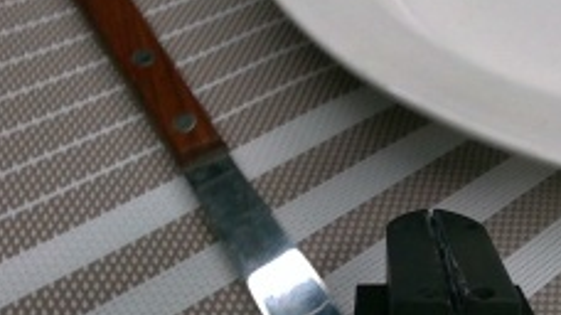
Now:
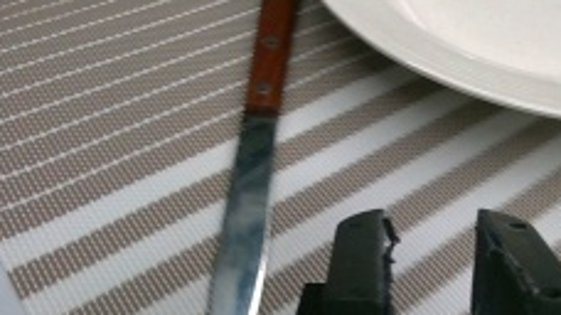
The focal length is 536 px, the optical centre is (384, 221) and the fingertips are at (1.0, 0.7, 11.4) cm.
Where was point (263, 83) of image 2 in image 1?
[182, 115]
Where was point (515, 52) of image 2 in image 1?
[541, 64]
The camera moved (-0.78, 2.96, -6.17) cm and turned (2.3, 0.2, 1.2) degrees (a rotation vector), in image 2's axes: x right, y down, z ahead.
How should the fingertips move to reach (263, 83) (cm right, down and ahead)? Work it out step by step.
In image 1: (182, 115)
Lens distortion: small
Corrected for the turn = (182, 115) rotated by (-2.3, -0.2, -1.2) degrees = (179, 141)
Disparity in x = 179 - 263 = -84 px
Pixels from centre = 179 - 384 = -205 px
Depth = (focal length * move right - pixels from centre * move ahead) / disparity = (536 * (-0.78) - (-205) * (-6.17)) / (-84) = (-418.08 - 1264.85) / (-84) = -1682.93 / (-84) = 20.0 cm
Right of the camera = (x - centre x) * depth / focal length = (263 - 384) * 20.0 / 536 = -4.5 cm
Down from the camera = (y - centre y) * depth / focal length = (83 - 221) * 20.0 / 536 = -5.1 cm
Offset = (right, down, depth) - fingertips = (-4.5, -5.1, 20.0) - (1.0, 0.7, 11.4) = (-5.5, -5.8, 8.6) cm
Would closing now pinch that exact spot? no
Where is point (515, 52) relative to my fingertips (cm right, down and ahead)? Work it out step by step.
In image 1: (541, 64)
Lens distortion: small
Corrected for the turn = (541, 64) rotated by (-2.3, -0.2, -1.2) degrees = (534, 84)
Disparity in y = 84 - 52 = 32 px
Pixels from centre = 84 - 221 = -137 px
Depth = (focal length * move down - pixels from centre * move ahead) / disparity = (536 * 2.96 - (-137) * (-6.17)) / 32 = (1586.56 - 845.29) / 32 = 741.27 / 32 = 23.2 cm
Right of the camera = (x - centre x) * depth / focal length = (515 - 384) * 23.2 / 536 = 5.7 cm
Down from the camera = (y - centre y) * depth / focal length = (52 - 221) * 23.2 / 536 = -7.3 cm
Offset = (right, down, depth) - fingertips = (5.7, -7.3, 23.2) - (1.0, 0.7, 11.4) = (4.7, -8.0, 11.8) cm
Would closing now pinch that exact spot? no
